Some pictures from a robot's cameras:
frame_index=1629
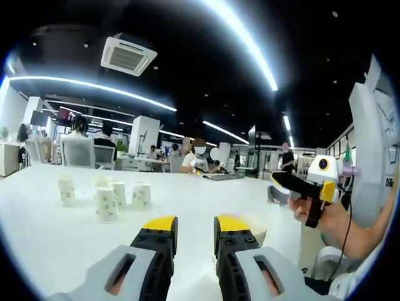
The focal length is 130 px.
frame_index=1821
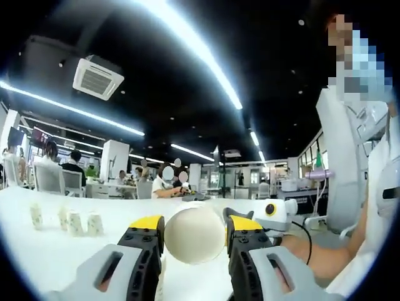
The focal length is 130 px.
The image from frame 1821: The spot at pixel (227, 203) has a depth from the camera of 4 feet.
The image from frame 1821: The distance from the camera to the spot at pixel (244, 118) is 11 feet.
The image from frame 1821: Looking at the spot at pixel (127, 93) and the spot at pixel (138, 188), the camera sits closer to the spot at pixel (138, 188).
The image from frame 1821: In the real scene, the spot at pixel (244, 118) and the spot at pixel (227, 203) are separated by 9 feet, point to point.
